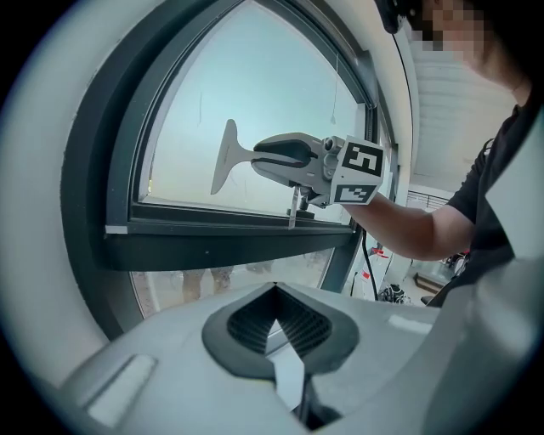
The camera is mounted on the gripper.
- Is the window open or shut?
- The window looks shut.
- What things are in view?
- Window, squeegee-like tool, two grippers, marker cube, person, cable
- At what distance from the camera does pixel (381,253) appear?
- around 1.123 metres
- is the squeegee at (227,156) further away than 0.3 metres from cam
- nope
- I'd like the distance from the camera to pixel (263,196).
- around 0.327 metres
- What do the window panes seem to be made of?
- Glass
